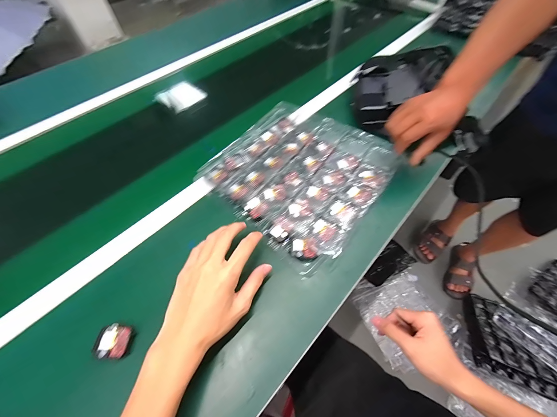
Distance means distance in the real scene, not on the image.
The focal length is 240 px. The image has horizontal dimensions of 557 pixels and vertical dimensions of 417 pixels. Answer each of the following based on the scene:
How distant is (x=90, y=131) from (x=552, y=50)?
1.747m

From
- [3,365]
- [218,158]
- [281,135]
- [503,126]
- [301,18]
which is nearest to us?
[3,365]

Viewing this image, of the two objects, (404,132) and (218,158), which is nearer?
(404,132)

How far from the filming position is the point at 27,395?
30.0cm

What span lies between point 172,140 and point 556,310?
2.904m

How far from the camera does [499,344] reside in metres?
0.842

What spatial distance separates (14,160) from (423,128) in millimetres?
1372

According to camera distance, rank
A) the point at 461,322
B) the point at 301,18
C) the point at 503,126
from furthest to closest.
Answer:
the point at 301,18
the point at 461,322
the point at 503,126

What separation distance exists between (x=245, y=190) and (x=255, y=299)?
0.611ft

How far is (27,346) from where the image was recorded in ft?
1.039

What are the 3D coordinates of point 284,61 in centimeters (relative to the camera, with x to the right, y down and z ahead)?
(3.3, -86.7, 141.0)

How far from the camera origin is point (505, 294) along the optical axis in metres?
1.006

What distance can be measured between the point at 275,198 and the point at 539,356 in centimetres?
112.3

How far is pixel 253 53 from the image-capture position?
1409 mm

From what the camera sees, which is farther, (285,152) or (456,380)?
(285,152)

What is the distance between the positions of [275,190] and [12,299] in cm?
89.8

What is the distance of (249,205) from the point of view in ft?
1.382

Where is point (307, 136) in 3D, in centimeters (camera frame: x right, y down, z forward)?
(6.1, -15.4, 51.3)

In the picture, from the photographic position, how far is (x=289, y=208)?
1.368 ft

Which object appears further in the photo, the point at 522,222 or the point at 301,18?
the point at 301,18

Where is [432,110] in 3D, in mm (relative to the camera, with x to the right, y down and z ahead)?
(239, -152, 371)

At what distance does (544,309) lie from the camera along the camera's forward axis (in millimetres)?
933

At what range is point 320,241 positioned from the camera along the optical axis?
377 millimetres
